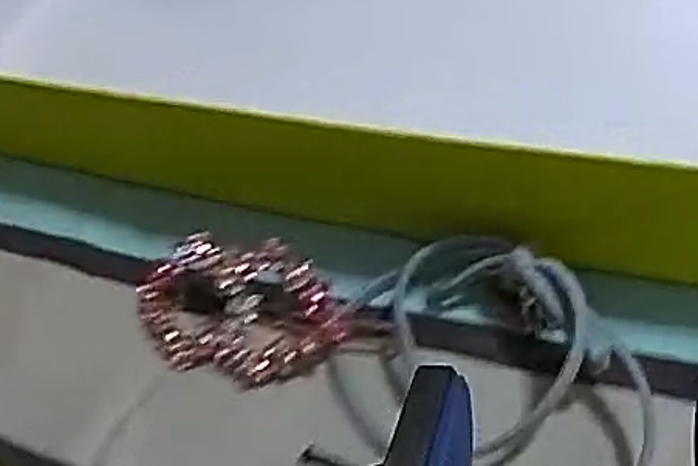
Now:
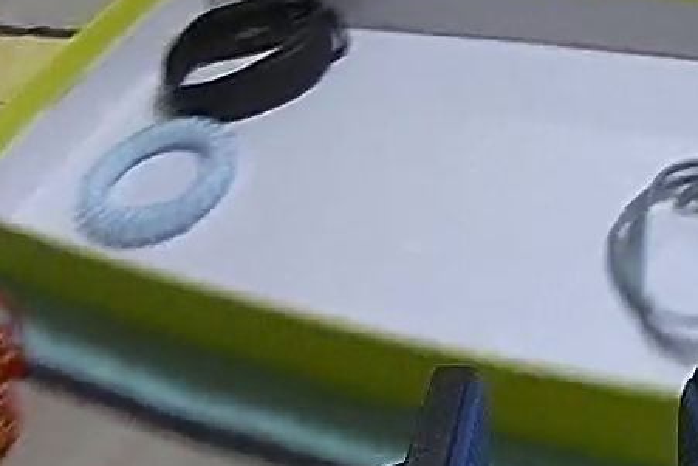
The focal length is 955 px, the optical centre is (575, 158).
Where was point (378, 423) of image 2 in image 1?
[352, 246]
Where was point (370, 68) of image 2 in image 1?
out of view
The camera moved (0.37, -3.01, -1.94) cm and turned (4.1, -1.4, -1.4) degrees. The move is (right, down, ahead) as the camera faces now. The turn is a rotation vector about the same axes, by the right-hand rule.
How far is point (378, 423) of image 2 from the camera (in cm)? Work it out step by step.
Match in image 1: (352, 246)
Lens distortion: too large to triangulate
Depth by eye ≈ 21.1 cm
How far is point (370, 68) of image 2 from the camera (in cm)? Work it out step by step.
Match in image 1: out of view, so can't triangulate
Depth by eye ≈ 31.8 cm
